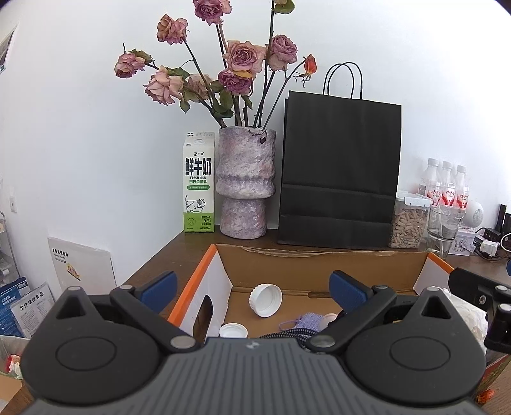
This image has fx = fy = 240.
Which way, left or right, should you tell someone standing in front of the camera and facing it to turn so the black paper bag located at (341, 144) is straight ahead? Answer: Left.
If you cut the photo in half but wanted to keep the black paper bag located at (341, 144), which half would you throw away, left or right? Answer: Left.
